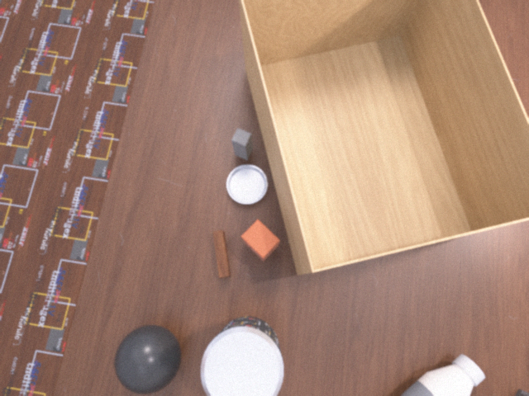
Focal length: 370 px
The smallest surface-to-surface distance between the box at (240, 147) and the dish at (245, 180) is 9mm.
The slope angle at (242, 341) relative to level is 0°.
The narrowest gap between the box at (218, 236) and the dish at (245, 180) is 40mm.
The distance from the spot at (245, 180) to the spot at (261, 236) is 105mm.
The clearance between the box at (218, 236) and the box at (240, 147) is 98mm.
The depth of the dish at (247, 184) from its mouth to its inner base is 7mm.
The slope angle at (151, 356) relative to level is 24°.
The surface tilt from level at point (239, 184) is 0°.
